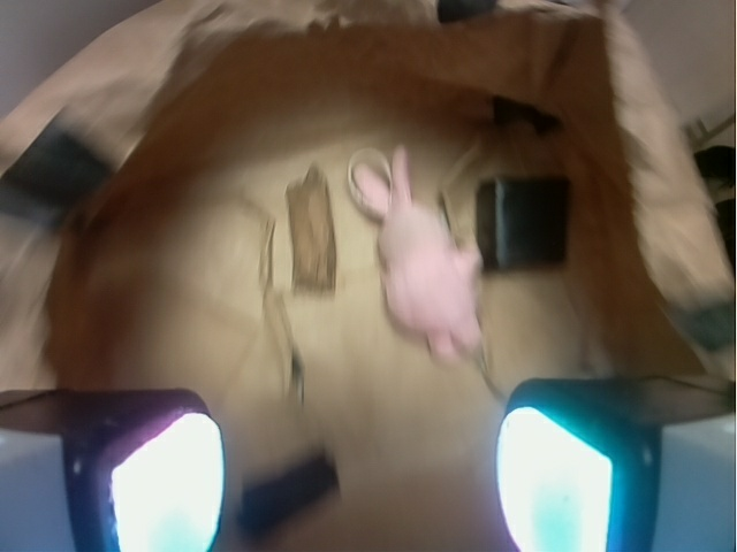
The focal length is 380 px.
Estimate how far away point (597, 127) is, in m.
0.122
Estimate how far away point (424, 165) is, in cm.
20.6
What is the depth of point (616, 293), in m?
0.182
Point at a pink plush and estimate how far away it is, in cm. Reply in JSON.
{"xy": [428, 270], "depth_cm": 17.4}
